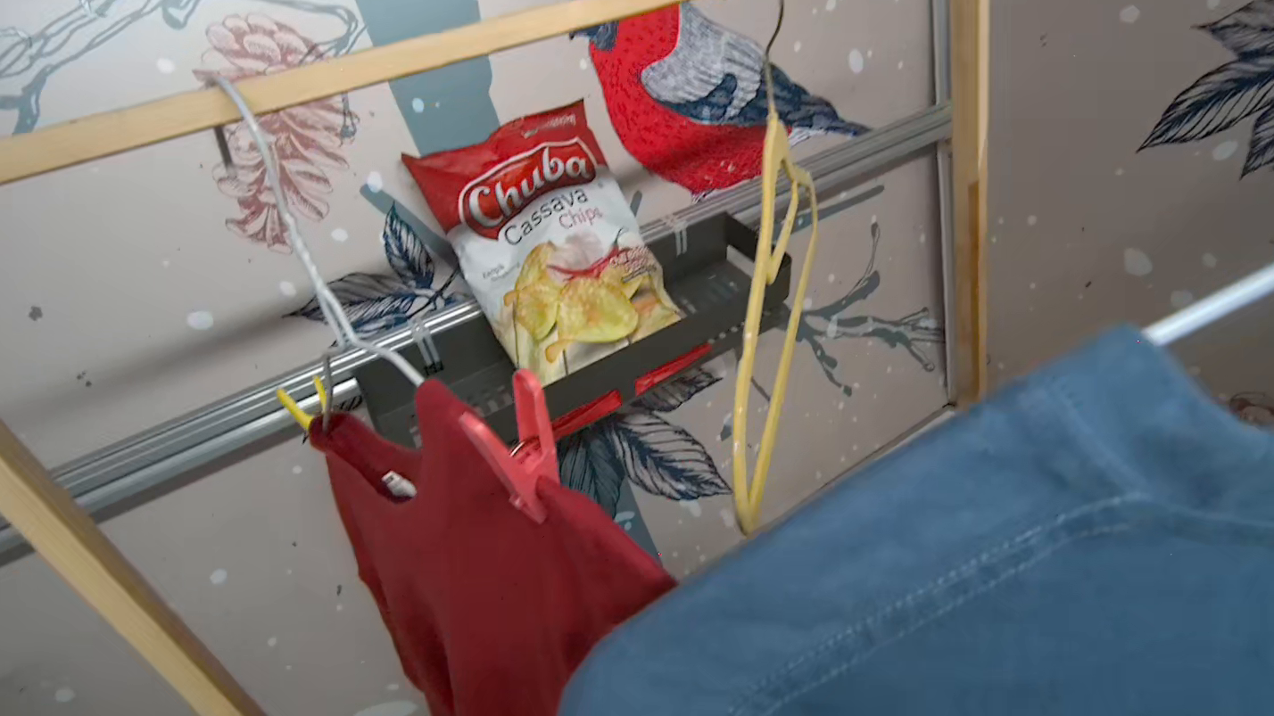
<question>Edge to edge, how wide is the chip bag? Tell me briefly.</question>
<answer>Somewhere near 16.2 cm.</answer>
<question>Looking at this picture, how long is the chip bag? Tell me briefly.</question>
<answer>around 23.1 cm</answer>
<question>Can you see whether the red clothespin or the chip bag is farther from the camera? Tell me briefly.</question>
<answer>the chip bag</answer>
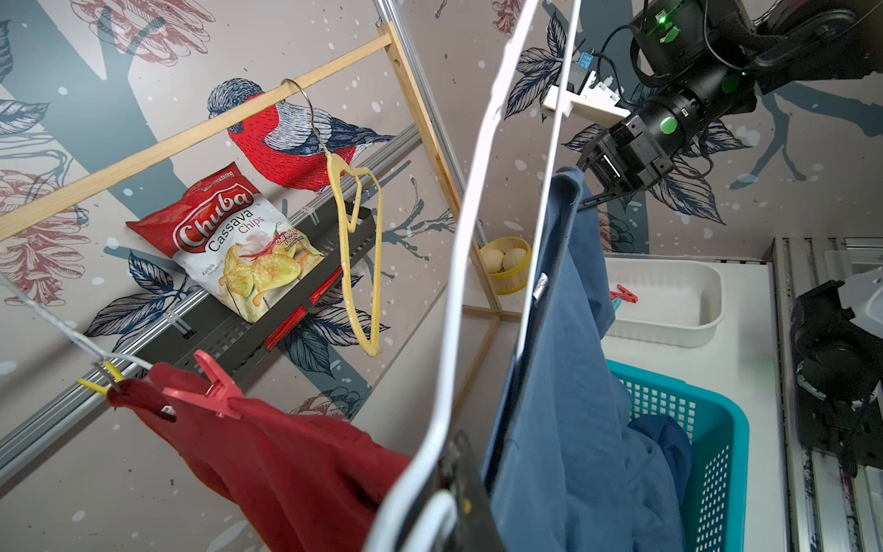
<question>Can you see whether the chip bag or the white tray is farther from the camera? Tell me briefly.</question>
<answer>the white tray</answer>
